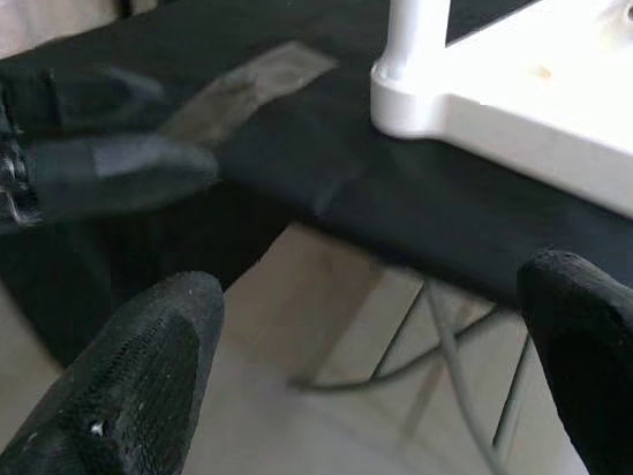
<question>How far back from the point at (504, 152) is the point at (370, 417) along the optical axis?</question>
<answer>~60.6 cm</answer>
<question>Distance between the point at (539, 204) and the point at (326, 52) please</question>
<answer>~22.0 cm</answer>
<question>Distance, the point at (370, 417) to the point at (504, 152)?</question>
<answer>~71.6 cm</answer>
<question>Estimate the camera's range to the point at (513, 150).</question>
<answer>~25.5 cm</answer>
<question>Guess how far the point at (383, 236) is from the lens.</question>
<answer>~23.2 cm</answer>
<question>How do the point at (539, 204) and the point at (326, 52) compare, which is closer to the camera?</question>
<answer>The point at (539, 204)</answer>
